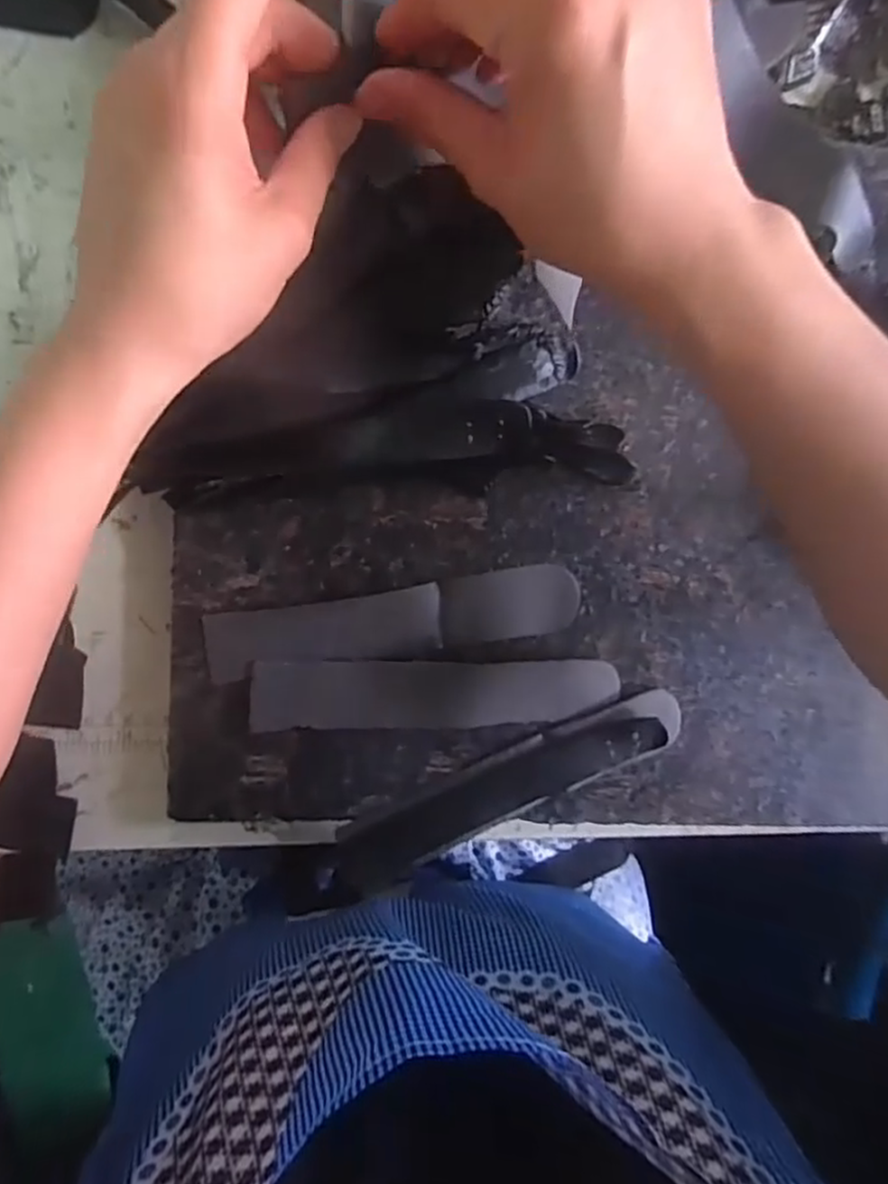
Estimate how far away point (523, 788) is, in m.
0.363
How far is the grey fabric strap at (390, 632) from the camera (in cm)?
36.4
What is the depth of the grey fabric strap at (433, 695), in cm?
36.8
